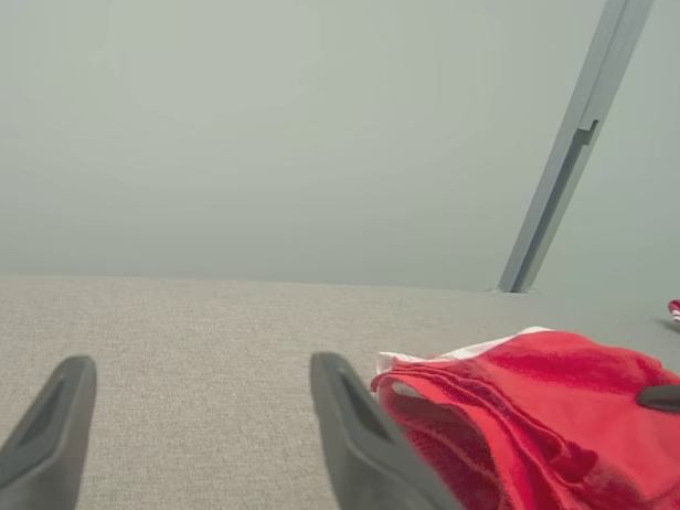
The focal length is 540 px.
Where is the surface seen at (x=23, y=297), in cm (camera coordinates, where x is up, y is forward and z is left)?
(-2.8, 36.2, 23.0)

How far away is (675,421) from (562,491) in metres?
0.090

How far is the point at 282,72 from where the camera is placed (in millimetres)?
706

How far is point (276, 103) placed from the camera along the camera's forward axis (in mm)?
717

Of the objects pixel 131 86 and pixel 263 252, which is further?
pixel 263 252

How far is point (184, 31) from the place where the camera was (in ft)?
2.130

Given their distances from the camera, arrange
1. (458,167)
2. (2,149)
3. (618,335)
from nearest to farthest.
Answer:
(618,335) < (2,149) < (458,167)

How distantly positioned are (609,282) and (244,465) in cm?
91.1

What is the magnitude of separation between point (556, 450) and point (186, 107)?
592 mm

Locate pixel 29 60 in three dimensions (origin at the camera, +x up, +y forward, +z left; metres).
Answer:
(0.231, 0.598, 0.355)

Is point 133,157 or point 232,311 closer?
point 232,311

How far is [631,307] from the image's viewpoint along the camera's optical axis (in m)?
0.596

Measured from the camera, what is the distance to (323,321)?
1.366 feet

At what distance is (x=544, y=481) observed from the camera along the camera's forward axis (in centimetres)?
21.2

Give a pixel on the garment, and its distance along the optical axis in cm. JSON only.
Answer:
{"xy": [598, 485], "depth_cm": 21.7}

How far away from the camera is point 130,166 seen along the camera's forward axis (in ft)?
2.238

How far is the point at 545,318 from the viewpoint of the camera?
1.673 feet

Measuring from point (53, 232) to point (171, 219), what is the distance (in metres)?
0.161
